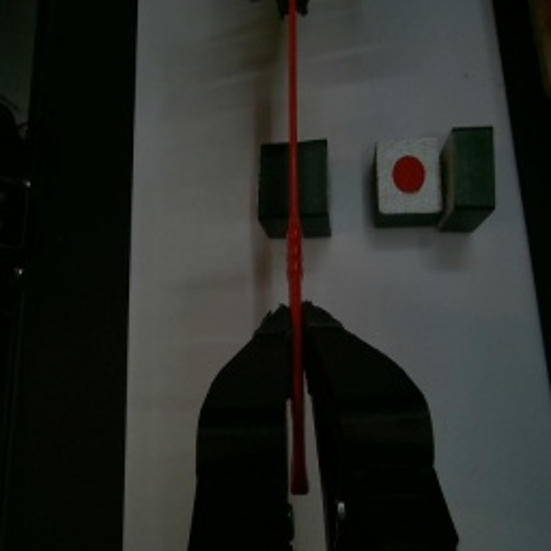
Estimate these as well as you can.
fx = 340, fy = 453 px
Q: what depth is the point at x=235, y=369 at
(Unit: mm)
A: 89
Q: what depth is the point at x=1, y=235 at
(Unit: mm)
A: 272
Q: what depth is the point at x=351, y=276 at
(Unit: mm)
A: 229
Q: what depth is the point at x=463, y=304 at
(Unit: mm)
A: 213
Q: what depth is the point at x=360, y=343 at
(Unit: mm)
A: 97
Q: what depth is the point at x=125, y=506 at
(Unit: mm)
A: 236
